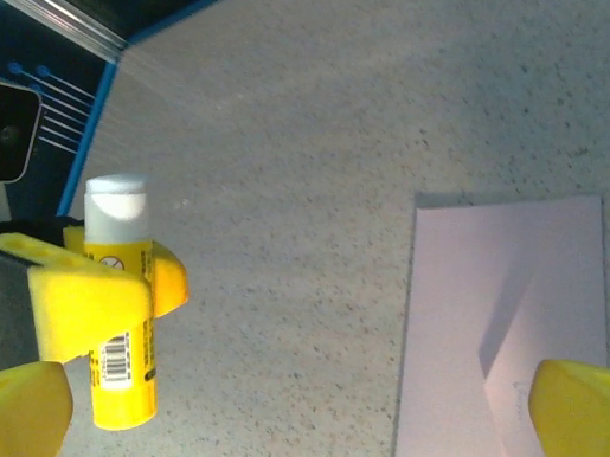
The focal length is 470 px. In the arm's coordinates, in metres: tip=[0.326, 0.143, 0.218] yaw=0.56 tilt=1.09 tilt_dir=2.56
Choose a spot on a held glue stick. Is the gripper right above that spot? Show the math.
Held glue stick: at (124, 392)
Spot straight below the gripper: (553, 420)
Gap right in the picture: about -0.106 m
Gap up in the picture: about 0.008 m
Picture right, in the arm's axes = (cos(yaw), sin(yaw)) = (cos(0.56), sin(0.56)) = (0.847, 0.531)
Picture up, in the arm's axes = (-sin(yaw), cos(yaw)) = (-0.531, 0.847)
Move = gap right * picture right + gap up * picture up = -0.106 * (0.847, 0.531) + 0.008 * (-0.531, 0.847) = (-0.094, -0.050) m
Target = tip + move = (0.326, 0.143) + (-0.094, -0.050) = (0.232, 0.093) m
Distance to move = sqrt((-0.094)^2 + (-0.050)^2) = 0.106 m
Lined up (within 0.02 m)? 0.106 >= 0.02, so no
